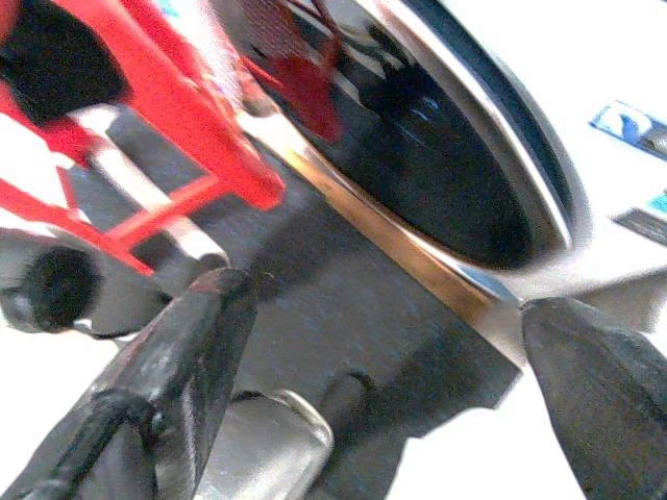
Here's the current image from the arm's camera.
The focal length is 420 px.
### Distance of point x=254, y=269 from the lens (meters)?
0.717 m

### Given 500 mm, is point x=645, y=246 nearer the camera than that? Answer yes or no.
yes

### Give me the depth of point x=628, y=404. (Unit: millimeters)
66 mm

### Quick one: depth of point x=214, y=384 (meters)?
0.069 m

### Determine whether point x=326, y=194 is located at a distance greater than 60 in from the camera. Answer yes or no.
no

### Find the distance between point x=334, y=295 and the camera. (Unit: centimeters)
68.4 cm

